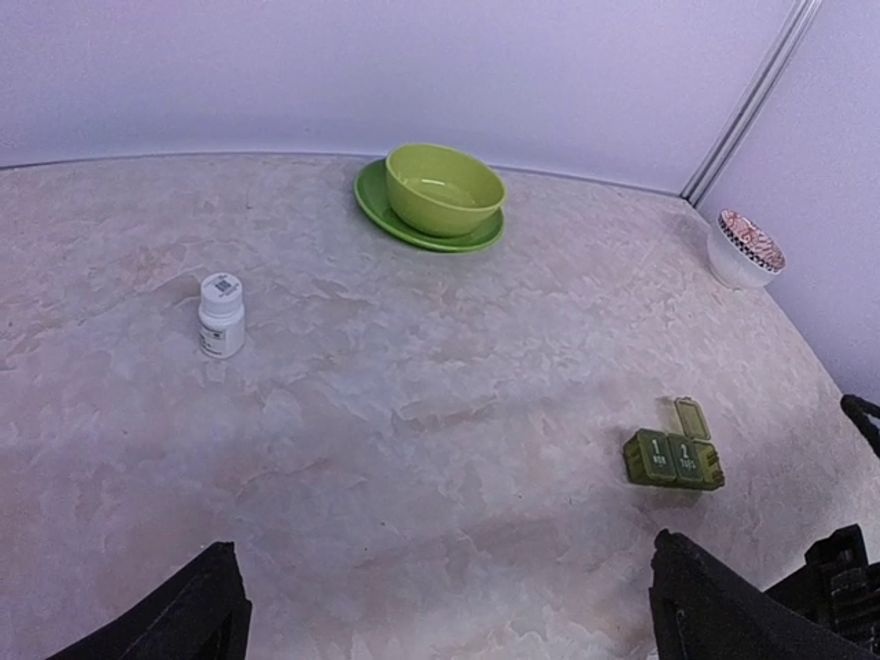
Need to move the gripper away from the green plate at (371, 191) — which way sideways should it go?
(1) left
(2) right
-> (2) right
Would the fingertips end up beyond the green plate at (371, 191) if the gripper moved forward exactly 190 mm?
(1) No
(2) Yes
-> (1) No
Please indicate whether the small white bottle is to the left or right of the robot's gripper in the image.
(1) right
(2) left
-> (2) left
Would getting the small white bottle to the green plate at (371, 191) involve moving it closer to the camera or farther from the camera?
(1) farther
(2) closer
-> (1) farther
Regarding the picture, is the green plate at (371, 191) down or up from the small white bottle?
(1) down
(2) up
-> (2) up
